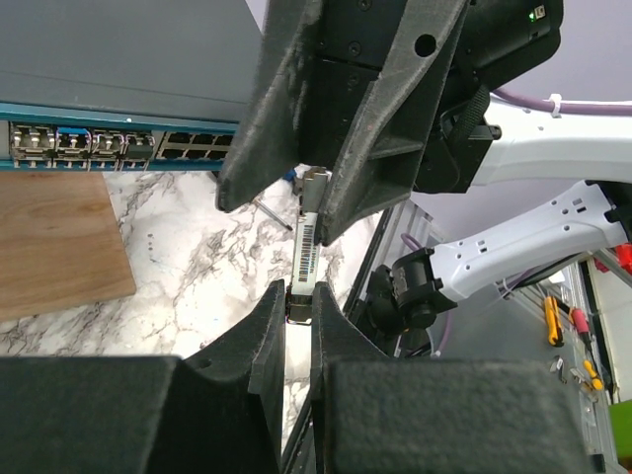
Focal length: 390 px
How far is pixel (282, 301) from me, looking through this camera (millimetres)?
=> 123
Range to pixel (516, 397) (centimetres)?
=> 3.2
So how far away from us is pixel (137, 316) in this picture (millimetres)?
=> 426
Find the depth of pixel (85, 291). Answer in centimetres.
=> 40.1
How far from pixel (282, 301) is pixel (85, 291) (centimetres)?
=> 36.5
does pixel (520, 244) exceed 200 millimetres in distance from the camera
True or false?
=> True
